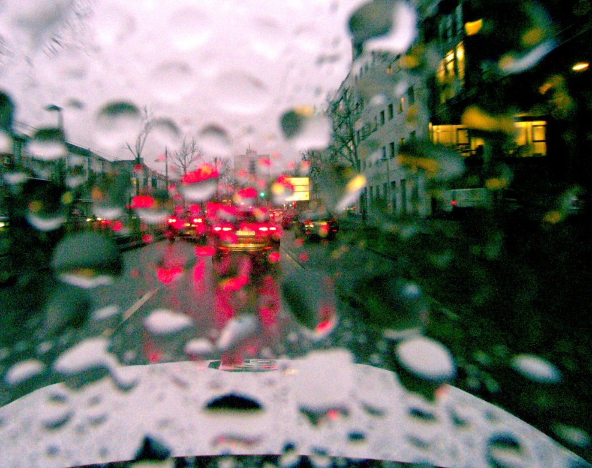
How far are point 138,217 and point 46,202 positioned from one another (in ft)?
26.7

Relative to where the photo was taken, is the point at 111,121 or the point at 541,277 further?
the point at 111,121

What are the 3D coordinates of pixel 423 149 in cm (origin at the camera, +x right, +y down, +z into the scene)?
(897, -607, 3125)

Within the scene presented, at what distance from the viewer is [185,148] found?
33574mm

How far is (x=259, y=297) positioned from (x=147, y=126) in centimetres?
1677

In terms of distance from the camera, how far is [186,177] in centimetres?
3388

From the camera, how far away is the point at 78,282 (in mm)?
8493

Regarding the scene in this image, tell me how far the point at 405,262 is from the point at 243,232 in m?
4.07

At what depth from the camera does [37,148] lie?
69.5 m

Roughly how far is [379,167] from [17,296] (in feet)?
128

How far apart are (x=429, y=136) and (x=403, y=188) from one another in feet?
21.0

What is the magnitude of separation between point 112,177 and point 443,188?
119 feet

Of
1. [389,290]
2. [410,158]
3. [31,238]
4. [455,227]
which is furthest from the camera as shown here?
[410,158]

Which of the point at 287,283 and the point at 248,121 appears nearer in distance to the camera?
the point at 287,283

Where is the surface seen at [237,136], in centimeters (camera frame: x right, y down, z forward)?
(-663, -1073, 4512)

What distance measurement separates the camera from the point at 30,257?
1007 cm

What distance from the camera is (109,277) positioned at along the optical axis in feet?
30.6

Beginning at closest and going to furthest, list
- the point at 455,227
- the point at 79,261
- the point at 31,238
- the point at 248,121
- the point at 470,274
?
the point at 470,274
the point at 31,238
the point at 79,261
the point at 455,227
the point at 248,121

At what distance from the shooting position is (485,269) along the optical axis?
27.5 ft

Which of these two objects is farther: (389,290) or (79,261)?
(79,261)

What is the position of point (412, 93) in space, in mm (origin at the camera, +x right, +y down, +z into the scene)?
(2459, -3002, 9212)

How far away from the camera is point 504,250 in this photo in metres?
9.37

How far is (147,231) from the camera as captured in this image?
21512 millimetres
